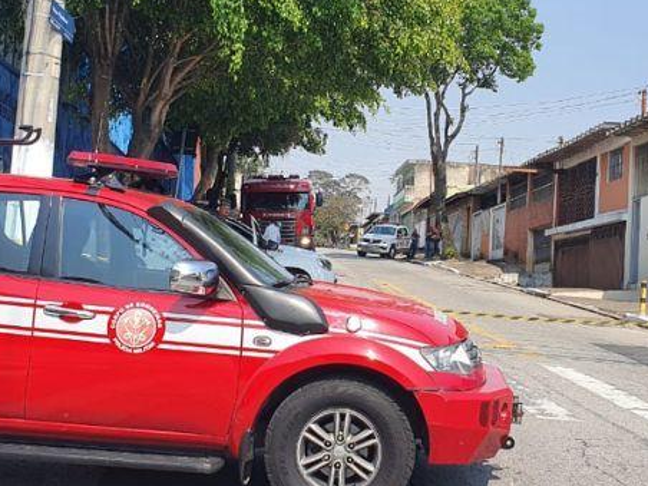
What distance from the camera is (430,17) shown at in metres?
15.3

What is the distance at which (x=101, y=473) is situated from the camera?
5283mm

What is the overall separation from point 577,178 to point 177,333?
30787mm

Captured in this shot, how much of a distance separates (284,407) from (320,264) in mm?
7062

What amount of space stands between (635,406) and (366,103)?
12.6m

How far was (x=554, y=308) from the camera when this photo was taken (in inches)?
821

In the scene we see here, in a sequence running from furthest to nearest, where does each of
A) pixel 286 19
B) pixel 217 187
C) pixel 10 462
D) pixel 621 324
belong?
pixel 217 187, pixel 621 324, pixel 286 19, pixel 10 462

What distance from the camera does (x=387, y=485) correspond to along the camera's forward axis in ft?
14.4

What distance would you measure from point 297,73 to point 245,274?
12.4 meters

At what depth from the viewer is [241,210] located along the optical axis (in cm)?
2855

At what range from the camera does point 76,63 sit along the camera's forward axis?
1811cm

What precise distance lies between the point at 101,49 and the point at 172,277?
1246 cm

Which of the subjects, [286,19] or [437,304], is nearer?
[286,19]

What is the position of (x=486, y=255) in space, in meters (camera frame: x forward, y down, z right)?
(45.72, 0.70, 8.78)

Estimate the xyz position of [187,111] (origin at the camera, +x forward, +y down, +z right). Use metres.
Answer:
(22.39, -3.47, -3.59)

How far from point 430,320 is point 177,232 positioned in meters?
1.47

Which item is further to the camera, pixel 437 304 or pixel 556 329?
pixel 437 304

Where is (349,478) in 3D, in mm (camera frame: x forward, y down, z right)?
(4444, 1224, 131)

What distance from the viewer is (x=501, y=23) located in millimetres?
37919

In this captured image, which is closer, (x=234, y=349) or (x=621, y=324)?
(x=234, y=349)

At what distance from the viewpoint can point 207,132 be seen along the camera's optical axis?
950 inches

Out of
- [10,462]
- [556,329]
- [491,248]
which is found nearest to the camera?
[10,462]

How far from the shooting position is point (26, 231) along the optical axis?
4.65 m
